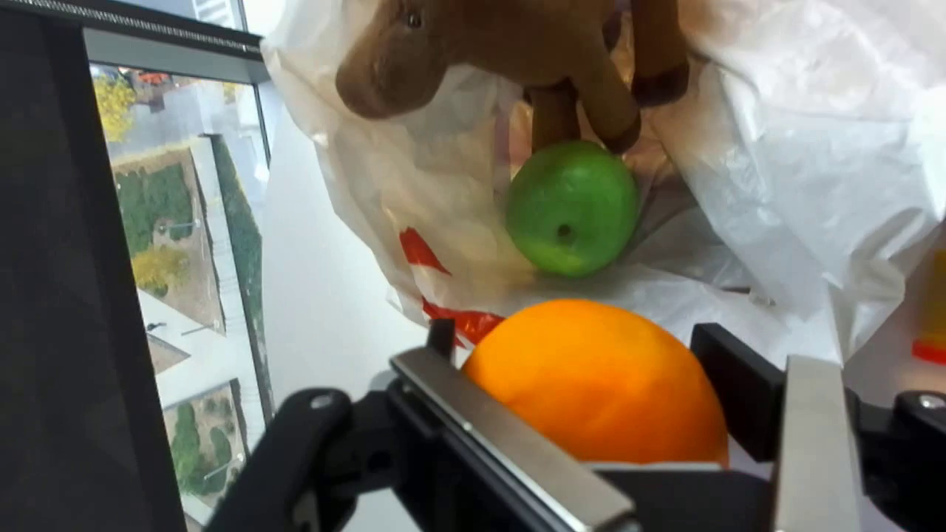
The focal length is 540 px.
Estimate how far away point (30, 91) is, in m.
0.839
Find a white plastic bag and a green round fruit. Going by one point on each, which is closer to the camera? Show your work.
White plastic bag: pixel (798, 171), depth ≈ 24.9 cm
Green round fruit: pixel (573, 210), depth ≈ 29.6 cm
Comparison: 24.9 < 29.6
Answer: white plastic bag
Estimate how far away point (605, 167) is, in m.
0.292
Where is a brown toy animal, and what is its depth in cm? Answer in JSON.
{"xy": [502, 44], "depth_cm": 24.8}
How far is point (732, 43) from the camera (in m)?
0.277
